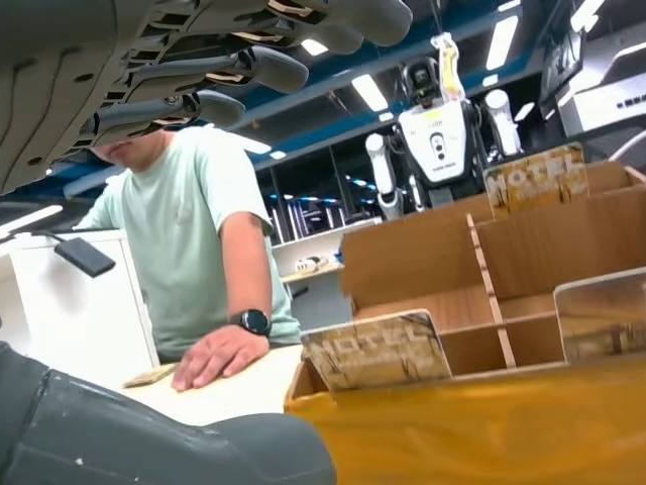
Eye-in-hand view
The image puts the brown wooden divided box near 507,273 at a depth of 27 centimetres.
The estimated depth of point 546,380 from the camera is 15 centimetres.
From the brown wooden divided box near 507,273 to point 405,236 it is 7 centimetres.
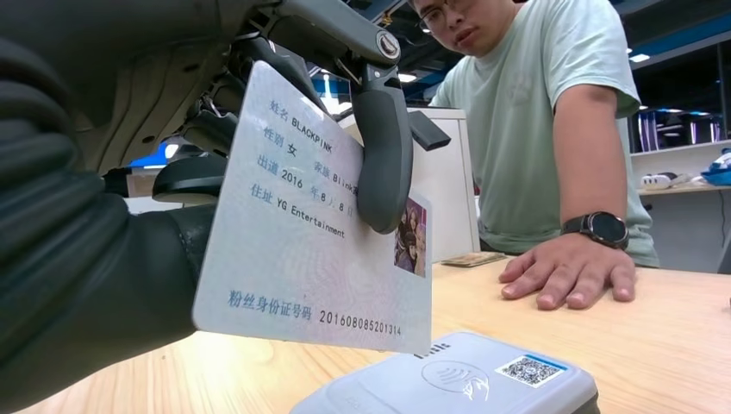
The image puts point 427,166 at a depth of 56 centimetres.
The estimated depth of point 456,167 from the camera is 59 centimetres.
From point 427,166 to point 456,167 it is 6 centimetres.
